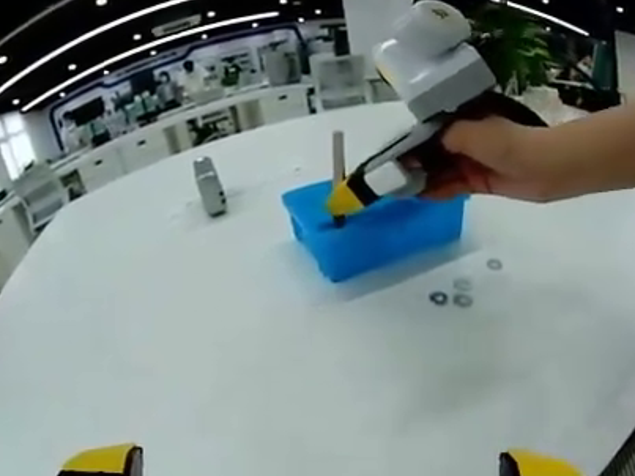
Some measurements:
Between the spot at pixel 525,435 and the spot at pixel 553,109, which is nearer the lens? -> spot at pixel 525,435
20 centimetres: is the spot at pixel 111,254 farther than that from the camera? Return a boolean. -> True
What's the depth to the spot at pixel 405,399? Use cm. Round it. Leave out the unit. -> 19
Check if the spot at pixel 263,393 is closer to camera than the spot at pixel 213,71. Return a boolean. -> True
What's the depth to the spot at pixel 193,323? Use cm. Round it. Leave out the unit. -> 28
